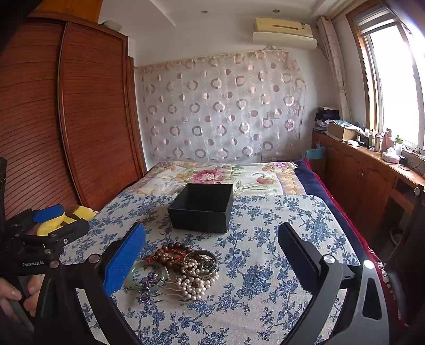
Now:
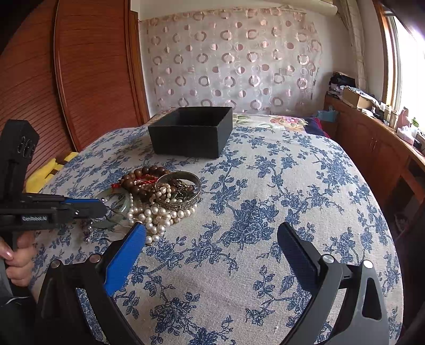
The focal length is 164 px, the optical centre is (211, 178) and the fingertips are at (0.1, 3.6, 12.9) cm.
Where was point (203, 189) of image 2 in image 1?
[219, 261]
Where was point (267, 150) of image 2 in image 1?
[263, 220]
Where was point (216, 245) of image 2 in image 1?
[234, 298]
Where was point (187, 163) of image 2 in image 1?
[202, 238]
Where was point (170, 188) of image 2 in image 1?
[196, 262]
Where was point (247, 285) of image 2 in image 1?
[257, 319]
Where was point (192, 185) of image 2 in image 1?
[211, 259]
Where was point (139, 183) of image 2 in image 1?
[171, 259]
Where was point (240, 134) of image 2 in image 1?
[240, 206]
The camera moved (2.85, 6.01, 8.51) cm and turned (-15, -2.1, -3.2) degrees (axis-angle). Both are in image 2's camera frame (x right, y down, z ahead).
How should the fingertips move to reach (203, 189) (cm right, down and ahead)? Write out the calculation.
In image 1: (219, 261)
Lens distortion: too large to triangulate
Estimated depth: about 21.2 cm
Right of the camera = (x - centre x) * depth / focal length = (203 - 211) * 21.2 / 164 = -1.0 cm
Down from the camera = (y - centre y) * depth / focal length = (189 - 178) * 21.2 / 164 = 1.4 cm
From the fingertips = (right, down, depth) - fingertips = (-1.0, 1.4, 21.2) - (0.1, 3.6, 12.9) = (-1.1, -2.2, 8.3) cm
If I closed now, would that point be between the fingertips? no
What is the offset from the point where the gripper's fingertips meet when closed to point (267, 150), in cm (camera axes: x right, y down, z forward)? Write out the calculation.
In image 1: (263, 220)
Lens distortion: too large to triangulate
Estimated depth: about 28.1 cm
Right of the camera: about 10.1 cm
Down from the camera: about -5.1 cm
From the fingertips = (right, down, depth) - fingertips = (10.1, -5.1, 28.1) - (0.1, 3.6, 12.9) = (10.0, -8.7, 15.2) cm
If I closed now, would that point be between the fingertips? no
